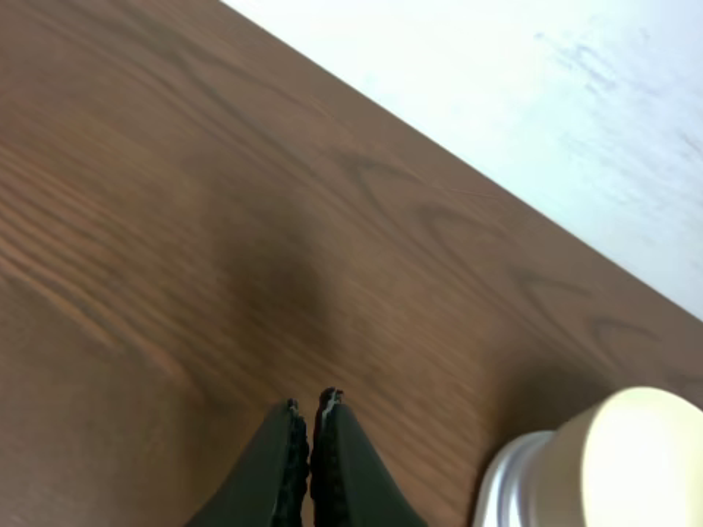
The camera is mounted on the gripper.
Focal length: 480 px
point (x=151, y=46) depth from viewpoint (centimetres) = 41
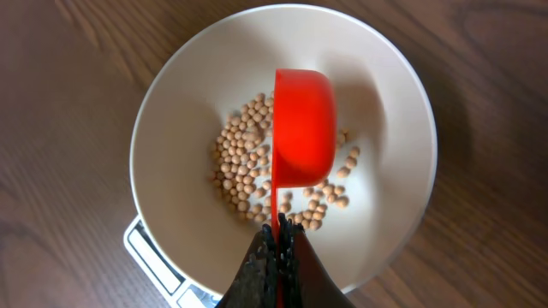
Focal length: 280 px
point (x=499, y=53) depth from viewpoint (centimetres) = 23
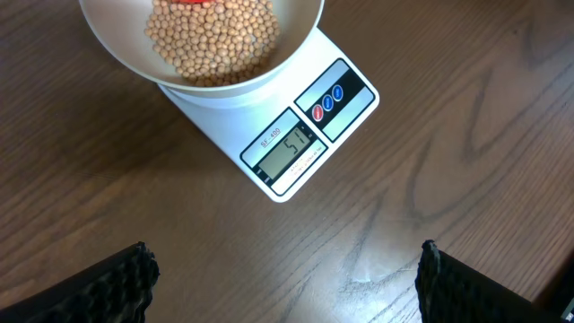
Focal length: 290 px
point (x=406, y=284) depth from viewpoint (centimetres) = 29
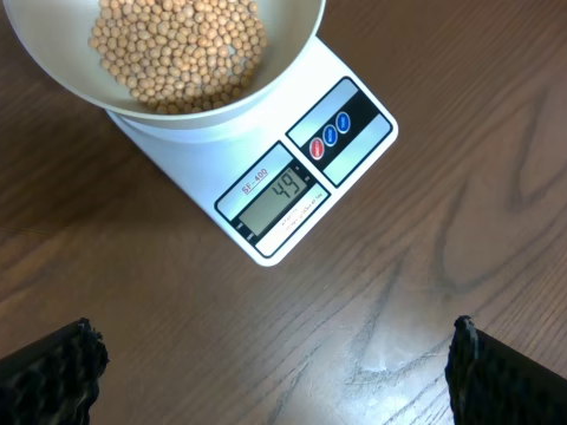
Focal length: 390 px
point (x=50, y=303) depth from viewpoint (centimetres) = 26
